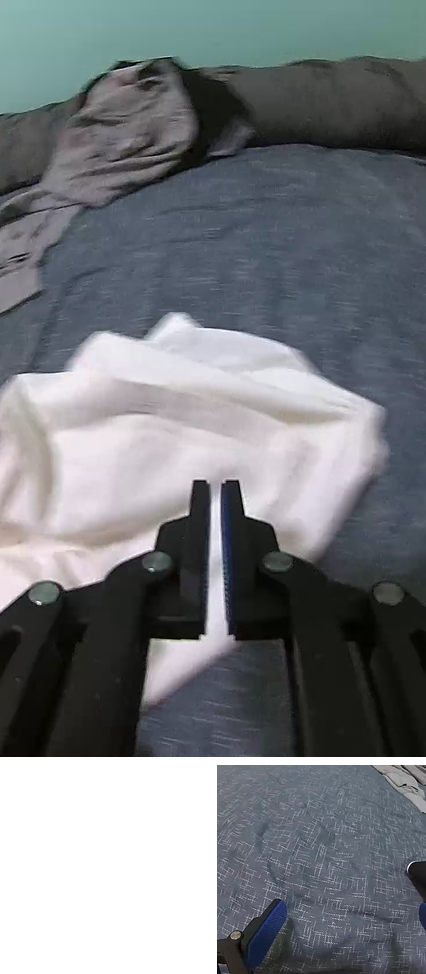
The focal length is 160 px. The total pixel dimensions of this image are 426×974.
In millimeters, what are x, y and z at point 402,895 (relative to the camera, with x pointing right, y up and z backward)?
(98, -34, -180)

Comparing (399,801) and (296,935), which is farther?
(399,801)

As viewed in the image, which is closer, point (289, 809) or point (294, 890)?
point (294, 890)

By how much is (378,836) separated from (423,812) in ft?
0.606

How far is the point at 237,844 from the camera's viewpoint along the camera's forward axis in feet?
0.588

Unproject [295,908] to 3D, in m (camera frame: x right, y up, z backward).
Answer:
(-0.027, -0.039, -0.160)

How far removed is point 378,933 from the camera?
15.6cm

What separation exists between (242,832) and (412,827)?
282 millimetres

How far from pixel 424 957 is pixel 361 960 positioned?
0.258 feet

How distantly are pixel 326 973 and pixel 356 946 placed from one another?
0.042 metres

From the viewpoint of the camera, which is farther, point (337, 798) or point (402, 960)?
point (337, 798)

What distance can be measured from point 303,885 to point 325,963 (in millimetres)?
83

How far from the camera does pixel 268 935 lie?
9.2cm

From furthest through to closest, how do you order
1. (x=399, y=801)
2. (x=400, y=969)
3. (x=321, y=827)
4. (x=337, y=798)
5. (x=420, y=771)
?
(x=420, y=771)
(x=399, y=801)
(x=337, y=798)
(x=321, y=827)
(x=400, y=969)

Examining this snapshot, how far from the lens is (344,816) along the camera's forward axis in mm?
241

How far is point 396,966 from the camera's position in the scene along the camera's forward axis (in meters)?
0.138

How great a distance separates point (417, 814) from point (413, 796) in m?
0.083

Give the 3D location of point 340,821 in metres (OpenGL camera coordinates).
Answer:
(0.027, 0.071, -0.233)

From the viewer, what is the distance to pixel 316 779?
29.4 centimetres

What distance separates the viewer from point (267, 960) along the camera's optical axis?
12.8cm

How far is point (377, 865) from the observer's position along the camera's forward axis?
0.197 m

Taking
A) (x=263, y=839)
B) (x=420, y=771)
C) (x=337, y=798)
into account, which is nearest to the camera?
(x=263, y=839)

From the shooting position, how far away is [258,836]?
191 mm
